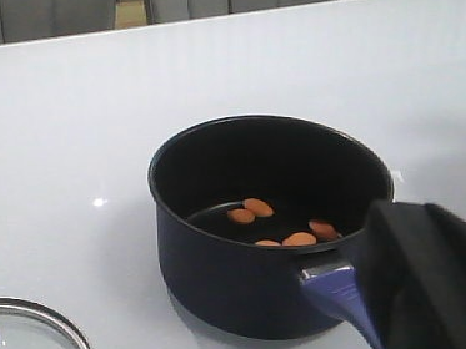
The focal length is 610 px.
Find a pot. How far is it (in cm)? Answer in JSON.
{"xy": [249, 288], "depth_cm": 38.8}
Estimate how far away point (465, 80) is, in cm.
77.4
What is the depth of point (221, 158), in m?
0.520
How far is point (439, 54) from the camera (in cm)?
84.8
